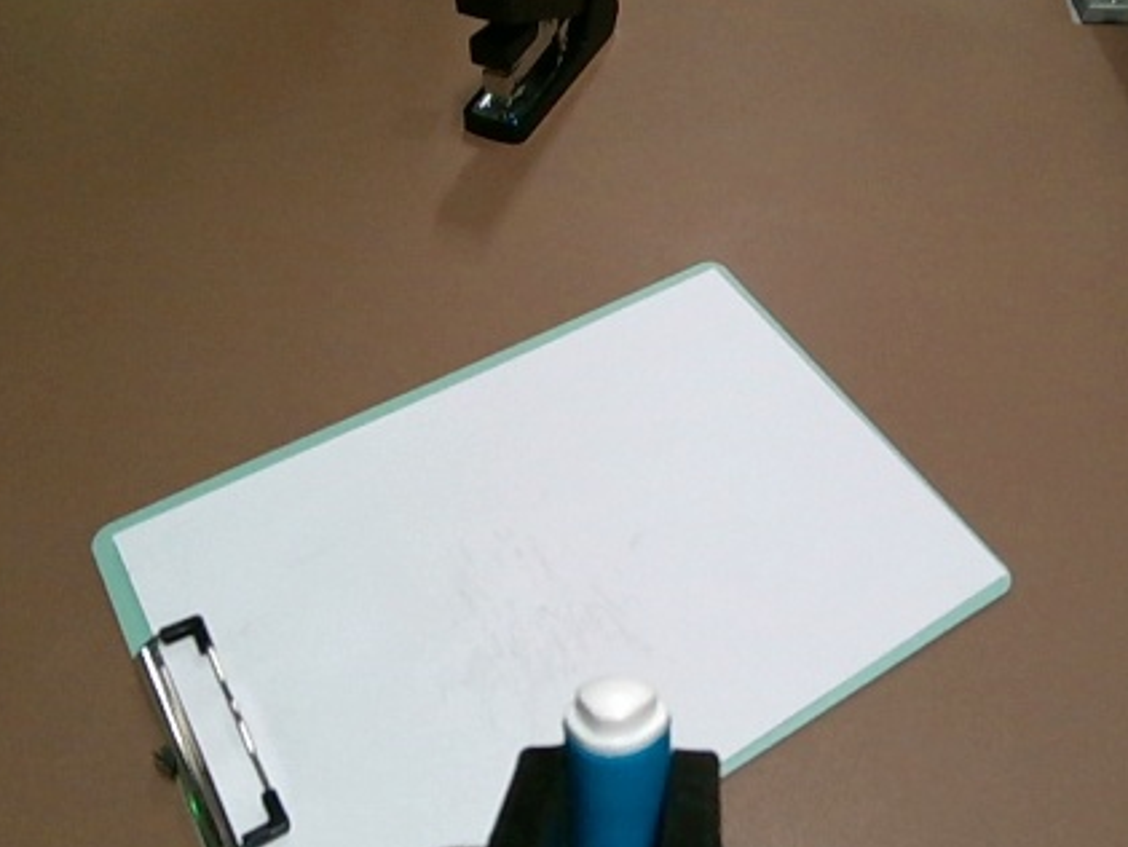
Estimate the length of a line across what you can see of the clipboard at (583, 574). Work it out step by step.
Physical size ≈ 30.8 cm
Endpoints: (168, 758), (886, 442)
Size in the image = √((886 - 168)² + (758 - 442)²) = 784 px
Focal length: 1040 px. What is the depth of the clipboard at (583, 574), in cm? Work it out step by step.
Distance from the camera = focal length × physical size / size in the image = 1040 × 30.8 / 784 = 40.9 cm
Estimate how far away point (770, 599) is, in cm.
41.2
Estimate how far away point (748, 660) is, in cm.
39.6
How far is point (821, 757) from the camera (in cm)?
37.6
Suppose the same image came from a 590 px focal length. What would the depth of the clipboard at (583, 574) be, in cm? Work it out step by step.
Distance from the camera = focal length × physical size / size in the image = 590 × 30.8 / 784 = 23.2 cm
